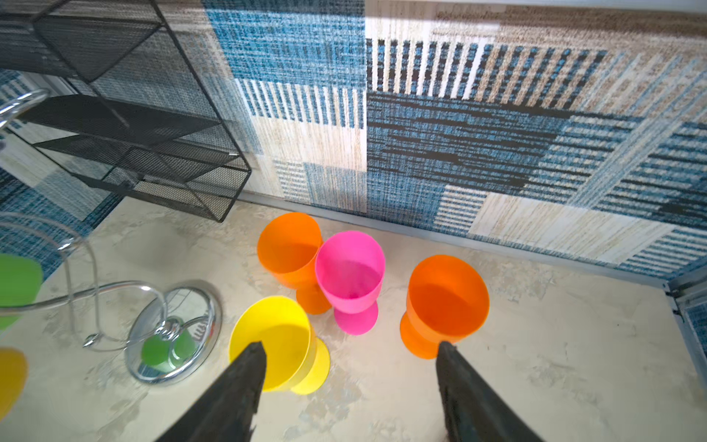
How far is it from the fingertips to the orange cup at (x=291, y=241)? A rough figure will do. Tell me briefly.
My estimate: 28 cm.
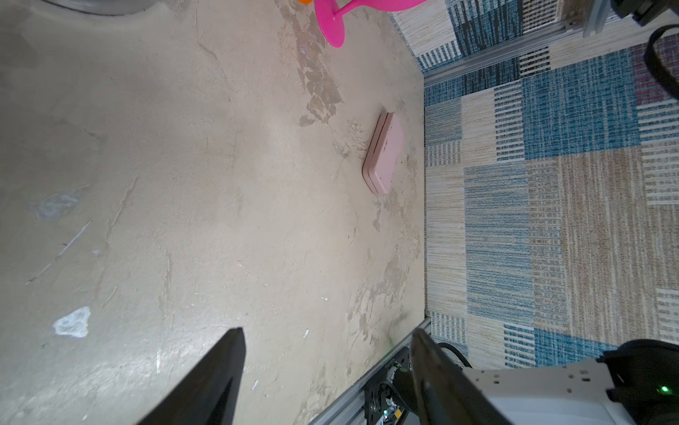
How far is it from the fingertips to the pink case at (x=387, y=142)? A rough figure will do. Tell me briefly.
My estimate: 41 cm.
